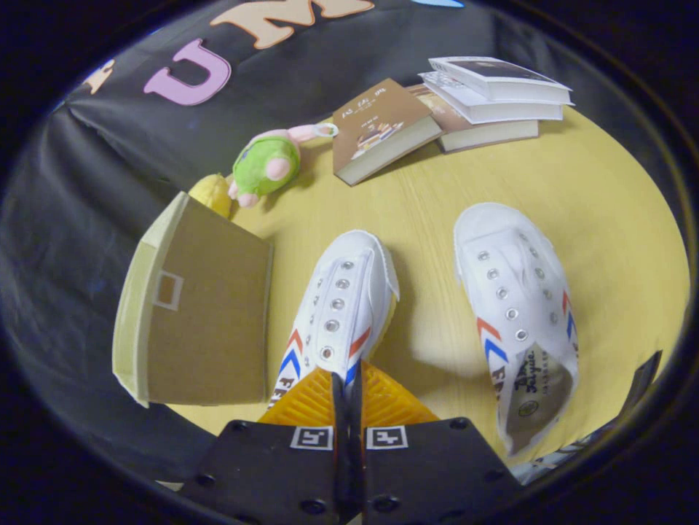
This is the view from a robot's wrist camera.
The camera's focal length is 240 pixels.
Quick one: depth of the spot at <269, 319>, in centimetres? Answer: 31.5 cm
In this picture, how far from the camera is the spot at <277, 162>, in centimetres? Answer: 34.1 cm
Tell me how far into the scene the spot at <372, 409> sits, measured from the camera. Use centimetres. Answer: 8.9 cm
